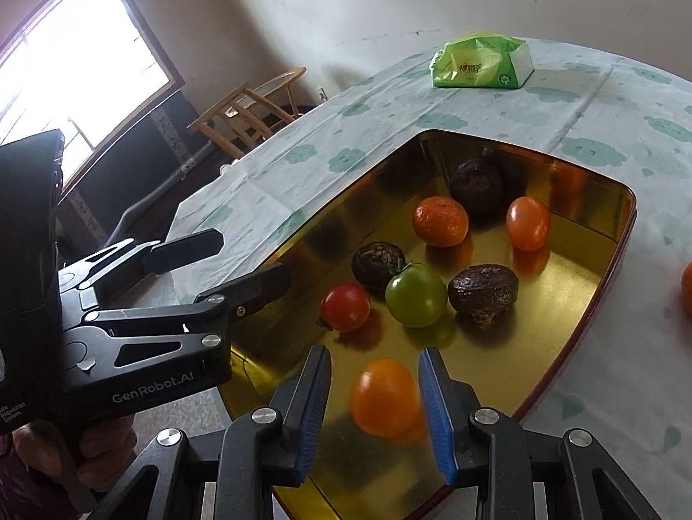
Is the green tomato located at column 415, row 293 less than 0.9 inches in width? No.
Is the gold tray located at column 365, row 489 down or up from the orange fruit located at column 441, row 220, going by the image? Down.
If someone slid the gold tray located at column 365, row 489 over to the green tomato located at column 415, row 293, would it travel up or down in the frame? Up.
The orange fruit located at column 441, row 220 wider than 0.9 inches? Yes.
